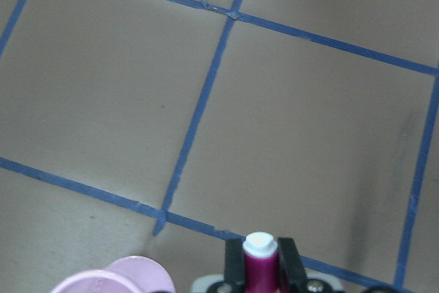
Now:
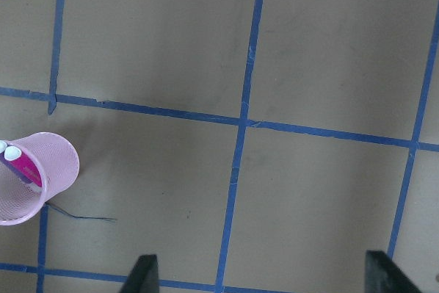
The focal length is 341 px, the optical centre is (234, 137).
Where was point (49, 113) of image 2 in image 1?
[153, 234]
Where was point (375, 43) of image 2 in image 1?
out of view
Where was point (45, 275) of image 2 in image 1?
out of view
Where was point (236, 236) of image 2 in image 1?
out of view
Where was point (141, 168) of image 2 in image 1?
out of view
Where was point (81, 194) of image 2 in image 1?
out of view
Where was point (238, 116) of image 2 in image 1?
[389, 281]
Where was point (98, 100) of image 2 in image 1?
[215, 229]
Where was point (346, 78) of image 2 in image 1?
out of view
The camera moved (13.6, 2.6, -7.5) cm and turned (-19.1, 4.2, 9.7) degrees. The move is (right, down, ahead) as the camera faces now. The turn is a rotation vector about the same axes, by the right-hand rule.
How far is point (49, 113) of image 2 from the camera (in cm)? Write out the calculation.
Match in image 1: (153, 234)
Lens distortion: small
With the camera's turn undone = (153, 234) rotated by (19.1, -4.2, -9.7) degrees = (138, 133)
Shift in x = 138 - 49 = 89 px
Pixels from centre = 138 - 234 = -96 px
Depth = (focal length * move right - pixels from centre * move ahead) / shift = (341 * 13.6 - (-96) * (-7.5)) / 89 = (4637.6 - 720) / 89 = 3917.6 / 89 = 44.0 cm
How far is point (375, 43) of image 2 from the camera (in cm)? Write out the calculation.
Match in image 1: out of view, so can't triangulate
Estimated depth ≈ 44.7 cm
